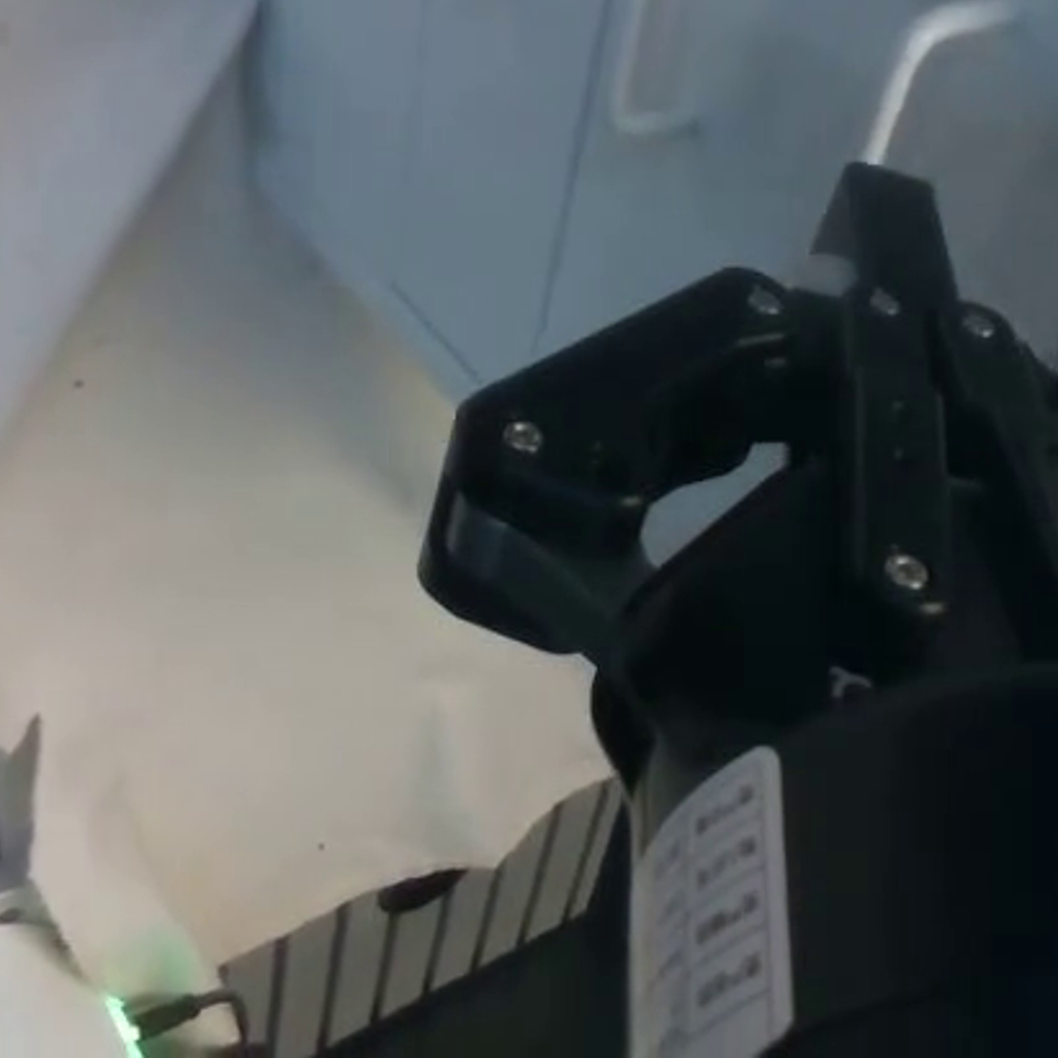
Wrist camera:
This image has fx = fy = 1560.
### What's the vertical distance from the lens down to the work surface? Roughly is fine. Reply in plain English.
It's 44 centimetres up.

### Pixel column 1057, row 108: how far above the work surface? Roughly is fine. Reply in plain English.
It's 30 centimetres up.

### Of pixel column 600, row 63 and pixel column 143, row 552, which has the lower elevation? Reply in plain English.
Pixel column 143, row 552 is lower.

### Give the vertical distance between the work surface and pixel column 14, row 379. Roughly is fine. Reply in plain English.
It's 2 centimetres up.

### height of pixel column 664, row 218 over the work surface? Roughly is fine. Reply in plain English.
Its height is 21 centimetres.

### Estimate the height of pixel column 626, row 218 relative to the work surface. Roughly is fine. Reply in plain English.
It's 20 centimetres up.

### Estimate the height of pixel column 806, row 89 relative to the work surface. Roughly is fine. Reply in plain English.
It's 25 centimetres up.

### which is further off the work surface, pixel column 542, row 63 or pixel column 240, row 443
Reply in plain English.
Pixel column 542, row 63 is higher.

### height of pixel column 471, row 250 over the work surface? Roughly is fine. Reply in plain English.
It's 13 centimetres up.

